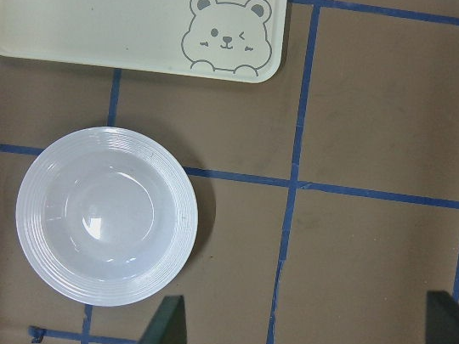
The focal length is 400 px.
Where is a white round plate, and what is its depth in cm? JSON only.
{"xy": [106, 218], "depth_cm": 50.9}
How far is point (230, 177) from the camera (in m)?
0.515
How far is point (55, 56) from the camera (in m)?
0.505
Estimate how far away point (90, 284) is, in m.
0.493
